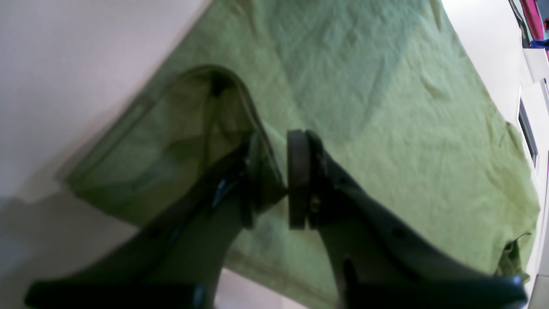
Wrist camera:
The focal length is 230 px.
(1) Pixel (x=246, y=70) and pixel (x=422, y=206): distance (centimeters)? Reply in plain English.
Solution: Between pixel (x=246, y=70) and pixel (x=422, y=206), the distance is 21.5 centimetres.
(2) Checking: how far is pixel (x=246, y=70) from my camera right now (centimeters)? Reply in plain English.
Solution: The depth of pixel (x=246, y=70) is 14.1 centimetres.
(3) Work out how far pixel (x=63, y=196) is from the camera's viewpoint. (in centimeters) Reply in plain English.
Solution: From the lens, pixel (x=63, y=196) is about 9.2 centimetres away.
(4) How far off is pixel (x=212, y=235) from whoever took this picture (centimeters)? Reply in plain English.
Solution: The distance between the camera and pixel (x=212, y=235) comes out to 7.8 centimetres.
(5) In this picture, how far from the camera is pixel (x=316, y=72) (centimeters)? Reply in plain English.
Solution: The distance between the lens and pixel (x=316, y=72) is 17.3 centimetres.
(6) What's the z-distance of pixel (x=256, y=265) from the camera (centimeters)? Reply in plain English.
Solution: The camera is separated from pixel (x=256, y=265) by 13.3 centimetres.
